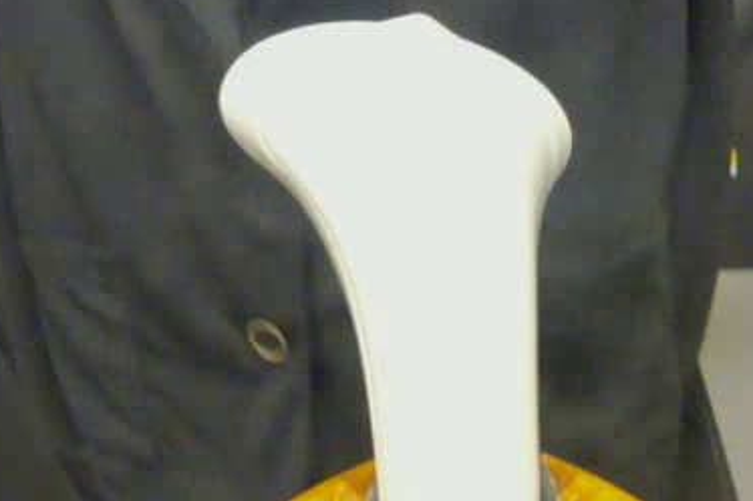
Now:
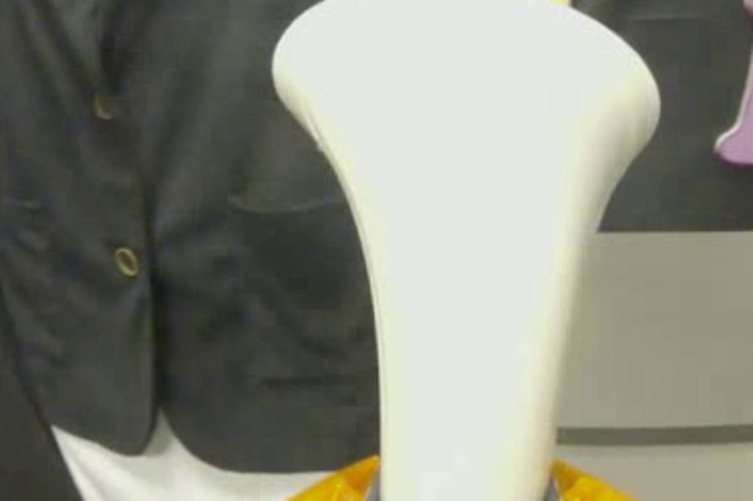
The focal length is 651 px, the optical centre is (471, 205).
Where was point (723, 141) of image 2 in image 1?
out of view
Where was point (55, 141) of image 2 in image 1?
[147, 157]
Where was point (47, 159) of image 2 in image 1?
[133, 184]
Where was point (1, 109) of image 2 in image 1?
[54, 107]
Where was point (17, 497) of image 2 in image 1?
out of view
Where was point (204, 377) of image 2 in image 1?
hidden
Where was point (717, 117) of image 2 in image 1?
out of view
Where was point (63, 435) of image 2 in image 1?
out of view
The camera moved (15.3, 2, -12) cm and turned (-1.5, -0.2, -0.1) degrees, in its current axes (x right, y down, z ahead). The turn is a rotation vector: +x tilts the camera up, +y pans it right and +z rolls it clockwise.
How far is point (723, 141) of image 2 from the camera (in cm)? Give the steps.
In image 1: out of view, so can't triangulate
Depth by eye ≈ 86.1 cm
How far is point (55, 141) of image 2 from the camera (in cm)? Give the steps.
In image 1: (147, 157)
Lens distortion: too large to triangulate
Depth by eye ≈ 41.5 cm
